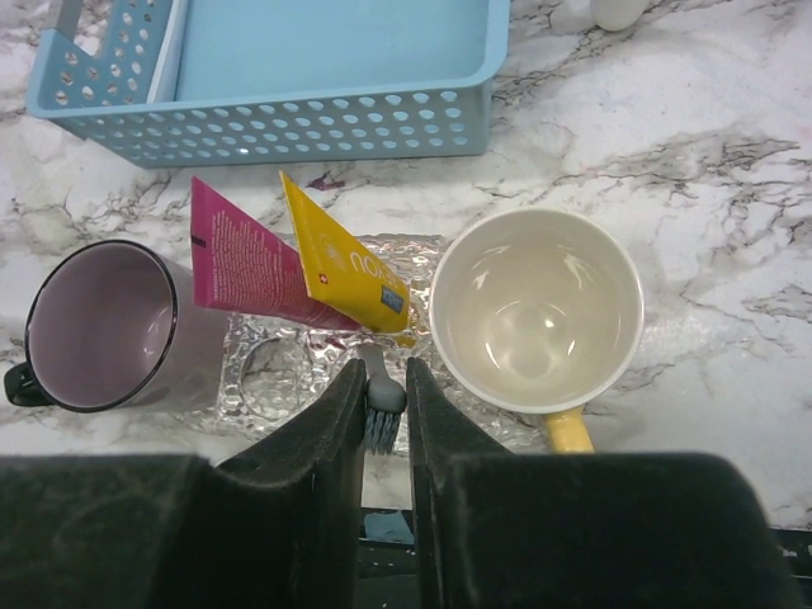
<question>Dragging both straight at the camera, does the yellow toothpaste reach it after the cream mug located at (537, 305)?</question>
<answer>No.</answer>
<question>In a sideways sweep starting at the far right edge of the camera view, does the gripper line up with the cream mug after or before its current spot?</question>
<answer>Before.</answer>
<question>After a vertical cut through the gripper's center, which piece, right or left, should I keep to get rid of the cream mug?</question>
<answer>Left.</answer>
